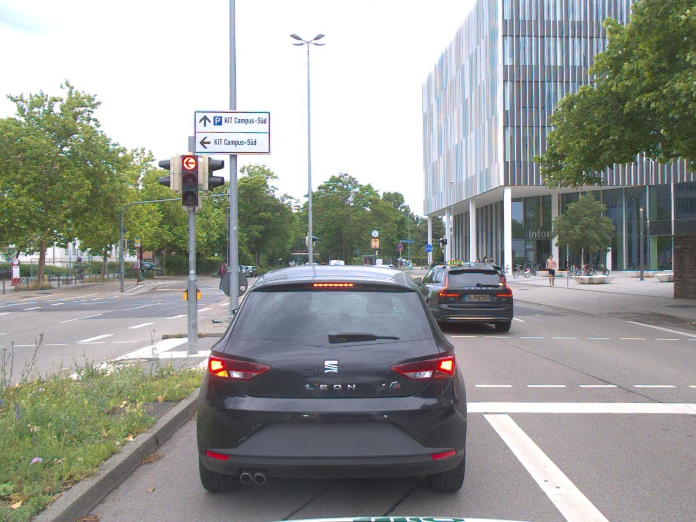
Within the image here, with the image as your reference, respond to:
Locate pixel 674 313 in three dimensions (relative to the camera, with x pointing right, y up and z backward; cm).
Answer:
(963, -148, -2041)

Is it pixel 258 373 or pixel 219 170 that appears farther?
pixel 219 170

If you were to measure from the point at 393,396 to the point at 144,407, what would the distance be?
2733mm

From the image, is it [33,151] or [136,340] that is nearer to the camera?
[136,340]

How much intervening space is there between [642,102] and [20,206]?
35.3 meters

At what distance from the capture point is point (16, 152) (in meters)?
43.1

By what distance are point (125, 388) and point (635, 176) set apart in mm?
67253

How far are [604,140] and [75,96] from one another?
36.3m

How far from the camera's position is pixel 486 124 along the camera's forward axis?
232 ft

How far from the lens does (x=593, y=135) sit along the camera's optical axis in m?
20.8

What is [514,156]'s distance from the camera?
65730mm

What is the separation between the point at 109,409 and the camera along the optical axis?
6.36 m

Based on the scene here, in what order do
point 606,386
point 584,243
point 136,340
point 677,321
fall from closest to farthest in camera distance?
point 606,386
point 136,340
point 677,321
point 584,243

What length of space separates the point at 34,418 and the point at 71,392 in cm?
147

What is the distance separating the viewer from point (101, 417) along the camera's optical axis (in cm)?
590

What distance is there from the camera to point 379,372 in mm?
4034

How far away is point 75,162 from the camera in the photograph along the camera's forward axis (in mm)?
46595

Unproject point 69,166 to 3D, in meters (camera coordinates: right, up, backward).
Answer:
(-17.20, 5.56, -43.98)

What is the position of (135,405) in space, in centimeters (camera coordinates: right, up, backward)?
(-179, -116, -598)

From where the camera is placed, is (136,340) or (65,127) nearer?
(136,340)

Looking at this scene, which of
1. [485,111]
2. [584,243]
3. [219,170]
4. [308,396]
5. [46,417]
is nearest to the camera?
[308,396]

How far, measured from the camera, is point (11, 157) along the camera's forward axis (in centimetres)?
4410

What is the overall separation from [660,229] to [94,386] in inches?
2651
